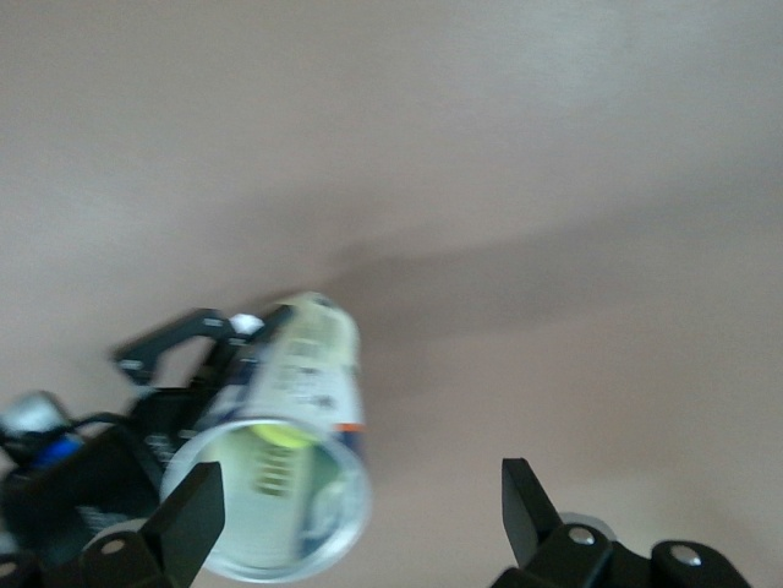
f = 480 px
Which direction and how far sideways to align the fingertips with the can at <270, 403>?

left: 4 centimeters

